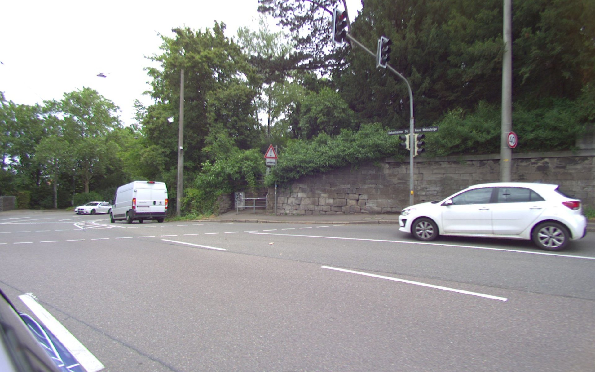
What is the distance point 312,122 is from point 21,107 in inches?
1917

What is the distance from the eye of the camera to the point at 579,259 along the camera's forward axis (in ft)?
19.1

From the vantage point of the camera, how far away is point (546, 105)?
1217 centimetres

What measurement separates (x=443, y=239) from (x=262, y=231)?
6.50 m

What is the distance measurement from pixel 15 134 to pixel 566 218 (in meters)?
61.0

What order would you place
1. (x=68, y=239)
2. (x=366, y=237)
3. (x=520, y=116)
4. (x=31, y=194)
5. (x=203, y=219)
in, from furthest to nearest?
(x=31, y=194) > (x=203, y=219) > (x=520, y=116) > (x=68, y=239) > (x=366, y=237)

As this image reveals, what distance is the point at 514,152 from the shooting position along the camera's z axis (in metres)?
11.8

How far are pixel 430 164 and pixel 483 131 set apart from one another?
2320 millimetres

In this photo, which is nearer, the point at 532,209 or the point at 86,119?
the point at 532,209

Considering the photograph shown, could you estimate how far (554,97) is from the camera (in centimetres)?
1166

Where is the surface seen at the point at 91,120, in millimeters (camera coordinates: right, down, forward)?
(-29988, -9309, 46102)

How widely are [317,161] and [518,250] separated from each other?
30.2ft

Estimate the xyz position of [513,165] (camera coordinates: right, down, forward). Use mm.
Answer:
(8213, -706, 11510)

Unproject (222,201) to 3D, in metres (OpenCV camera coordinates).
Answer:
(-4.37, 1.03, 19.31)

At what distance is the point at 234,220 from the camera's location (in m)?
16.5

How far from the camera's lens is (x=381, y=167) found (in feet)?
46.2

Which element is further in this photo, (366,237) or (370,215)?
(370,215)

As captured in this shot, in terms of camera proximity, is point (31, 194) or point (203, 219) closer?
point (203, 219)

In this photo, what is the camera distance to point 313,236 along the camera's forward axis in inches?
396

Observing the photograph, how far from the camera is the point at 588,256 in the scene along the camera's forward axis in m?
6.12

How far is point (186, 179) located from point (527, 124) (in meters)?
19.5

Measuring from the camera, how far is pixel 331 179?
48.7 feet

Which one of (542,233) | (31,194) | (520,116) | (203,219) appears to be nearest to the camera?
(542,233)
